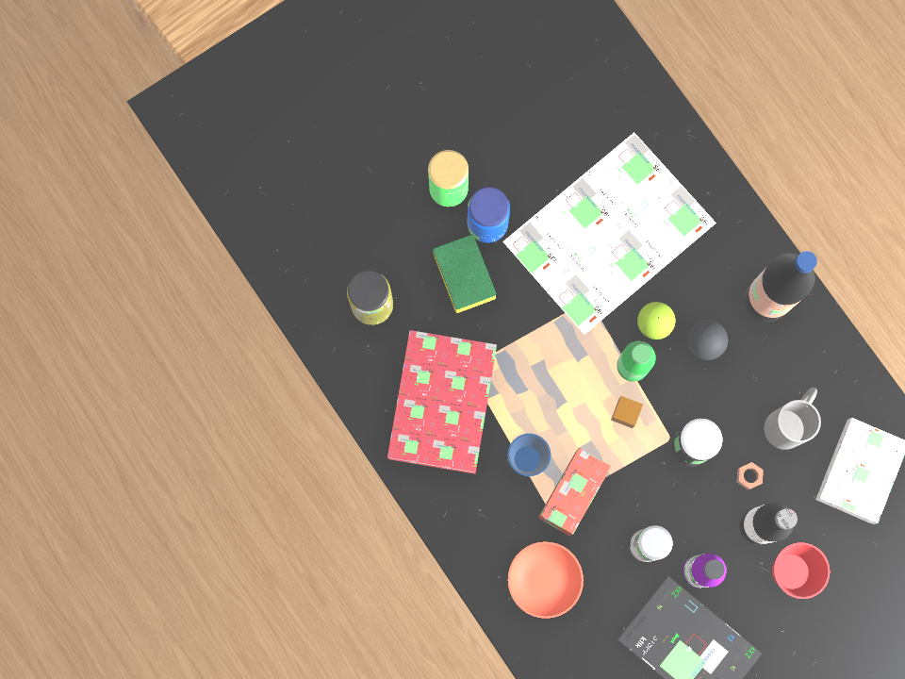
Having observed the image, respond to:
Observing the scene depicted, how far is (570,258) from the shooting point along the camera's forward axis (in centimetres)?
261.5

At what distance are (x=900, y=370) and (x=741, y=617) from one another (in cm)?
97.4

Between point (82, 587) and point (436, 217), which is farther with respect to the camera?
point (82, 587)

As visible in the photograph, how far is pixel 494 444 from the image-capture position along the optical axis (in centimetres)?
256.4

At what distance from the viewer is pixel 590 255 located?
2.62 metres

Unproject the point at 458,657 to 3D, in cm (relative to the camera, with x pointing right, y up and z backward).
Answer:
(1.3, -65.3, -317.4)

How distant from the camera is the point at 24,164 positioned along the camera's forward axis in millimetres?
3353

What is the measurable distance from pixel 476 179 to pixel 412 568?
944 mm

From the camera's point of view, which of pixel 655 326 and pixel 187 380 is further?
pixel 187 380

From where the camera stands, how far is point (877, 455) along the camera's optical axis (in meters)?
2.53

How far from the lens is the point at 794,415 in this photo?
8.421 feet

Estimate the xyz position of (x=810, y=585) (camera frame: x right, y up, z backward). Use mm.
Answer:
(577, -396, -2493)

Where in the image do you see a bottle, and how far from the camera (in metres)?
(635, 361), 2.464 metres

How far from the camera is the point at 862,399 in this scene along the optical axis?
2575 millimetres

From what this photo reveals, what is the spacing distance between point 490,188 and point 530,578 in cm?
63.9

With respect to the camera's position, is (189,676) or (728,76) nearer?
(189,676)

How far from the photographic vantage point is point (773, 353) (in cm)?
258.8

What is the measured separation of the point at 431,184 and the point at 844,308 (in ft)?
3.81
